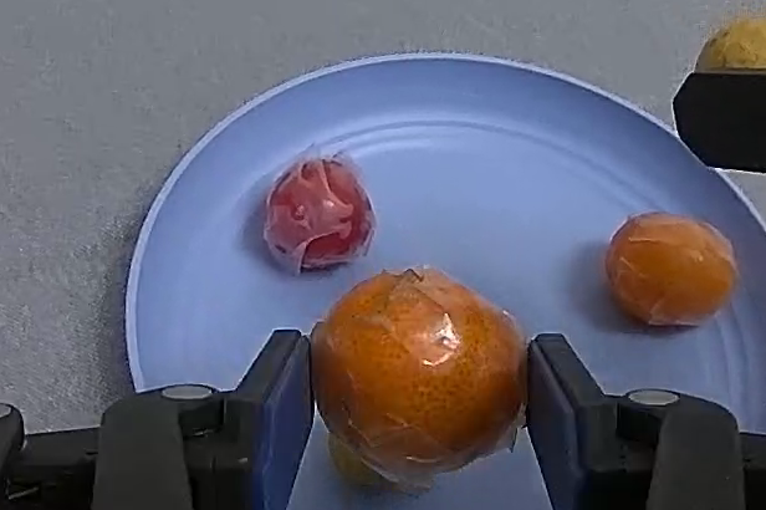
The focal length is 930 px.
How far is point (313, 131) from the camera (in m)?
0.30
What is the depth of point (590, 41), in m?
0.38
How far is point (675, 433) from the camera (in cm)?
9.4
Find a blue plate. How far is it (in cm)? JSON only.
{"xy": [502, 177], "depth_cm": 30.9}
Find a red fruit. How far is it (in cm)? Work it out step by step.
Position in the image: (316, 210)
Endpoints: (318, 158), (318, 269)
Span in the image = 269 - 158 = 111 px
True span ≈ 3.3 cm
Depth = focal length * true span / span in the image = 930 * 3.3 / 111 = 27.6 cm
